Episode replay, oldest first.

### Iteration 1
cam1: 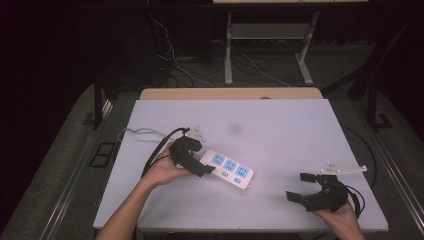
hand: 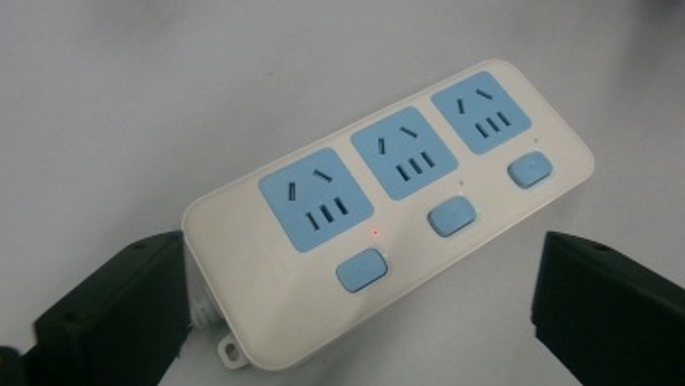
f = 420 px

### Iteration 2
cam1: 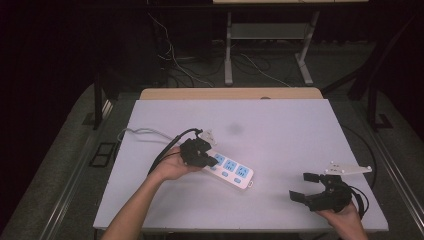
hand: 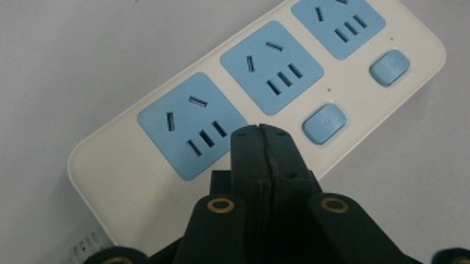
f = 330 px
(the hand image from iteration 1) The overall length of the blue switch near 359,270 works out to 1.9 centimetres.
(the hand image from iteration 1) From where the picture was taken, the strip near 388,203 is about 16.4 centimetres away.
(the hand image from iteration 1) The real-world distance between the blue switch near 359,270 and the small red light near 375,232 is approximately 1.6 centimetres.
